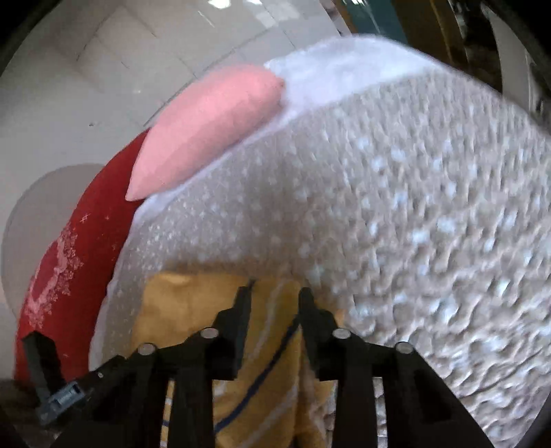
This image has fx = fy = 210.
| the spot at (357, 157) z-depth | 20.6 cm |
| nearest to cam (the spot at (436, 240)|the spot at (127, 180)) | the spot at (436, 240) |
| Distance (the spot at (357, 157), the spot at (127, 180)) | 71.0 cm |
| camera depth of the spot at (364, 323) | 12.6 cm |
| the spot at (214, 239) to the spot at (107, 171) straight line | 63.3 cm |
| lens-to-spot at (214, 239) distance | 26.9 cm |
